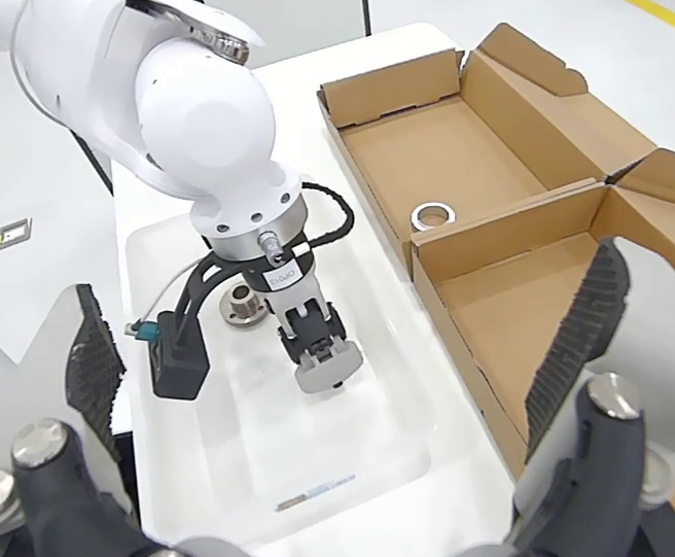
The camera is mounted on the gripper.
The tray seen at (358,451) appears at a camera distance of 424 mm.
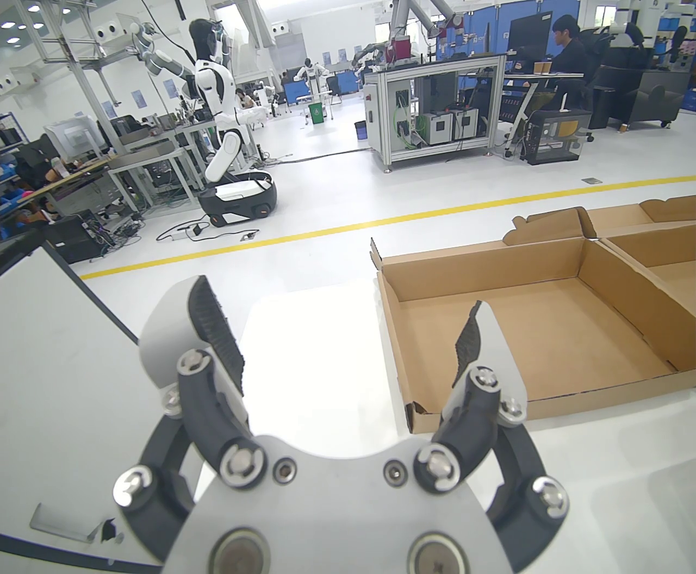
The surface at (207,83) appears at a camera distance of 1870 mm.
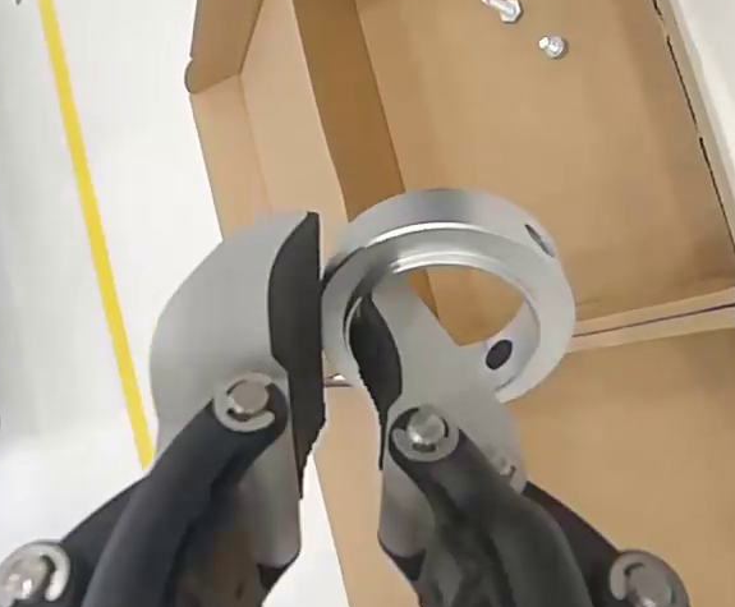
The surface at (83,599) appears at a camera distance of 73 mm.
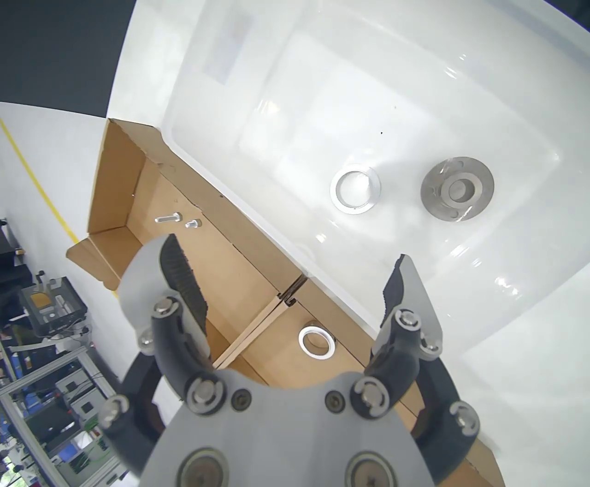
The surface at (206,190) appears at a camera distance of 281 mm.
